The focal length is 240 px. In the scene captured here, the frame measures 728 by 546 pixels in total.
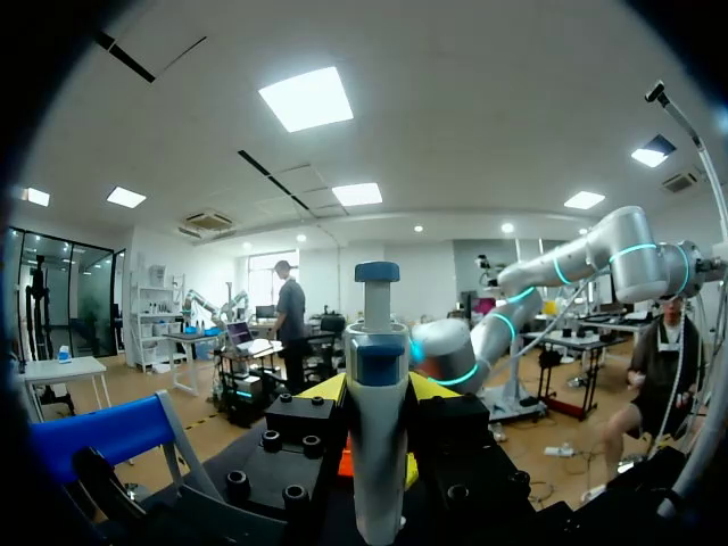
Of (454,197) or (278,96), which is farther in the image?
(454,197)

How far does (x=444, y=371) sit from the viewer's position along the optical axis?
1.346 feet

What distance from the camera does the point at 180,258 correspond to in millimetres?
3818

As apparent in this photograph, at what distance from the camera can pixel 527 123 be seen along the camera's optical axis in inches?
58.04

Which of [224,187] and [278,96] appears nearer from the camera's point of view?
[278,96]

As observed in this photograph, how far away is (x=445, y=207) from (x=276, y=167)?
2649mm

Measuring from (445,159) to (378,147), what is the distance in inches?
30.03

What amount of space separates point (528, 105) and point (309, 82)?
66.13 inches

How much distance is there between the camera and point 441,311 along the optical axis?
517.1 centimetres

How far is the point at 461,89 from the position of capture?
1261mm

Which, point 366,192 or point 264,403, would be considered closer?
point 264,403

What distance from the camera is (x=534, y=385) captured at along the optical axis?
7.959ft

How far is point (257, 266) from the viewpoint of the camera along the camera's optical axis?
5.789m

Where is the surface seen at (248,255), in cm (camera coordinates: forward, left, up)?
(579.7, 339.2, 78.3)

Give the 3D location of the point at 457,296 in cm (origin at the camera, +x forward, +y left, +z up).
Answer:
(515.0, -182.2, -25.9)

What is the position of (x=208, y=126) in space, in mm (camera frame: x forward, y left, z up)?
(1343, 1413, 1338)

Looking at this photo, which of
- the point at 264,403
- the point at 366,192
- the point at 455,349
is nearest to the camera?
the point at 455,349

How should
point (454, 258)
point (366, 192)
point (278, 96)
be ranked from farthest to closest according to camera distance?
point (454, 258) → point (366, 192) → point (278, 96)

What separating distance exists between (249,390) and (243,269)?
4.549 meters

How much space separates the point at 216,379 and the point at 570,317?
5.616 meters

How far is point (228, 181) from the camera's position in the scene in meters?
2.318

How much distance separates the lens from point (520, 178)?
249.7 centimetres

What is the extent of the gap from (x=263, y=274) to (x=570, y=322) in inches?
269.38
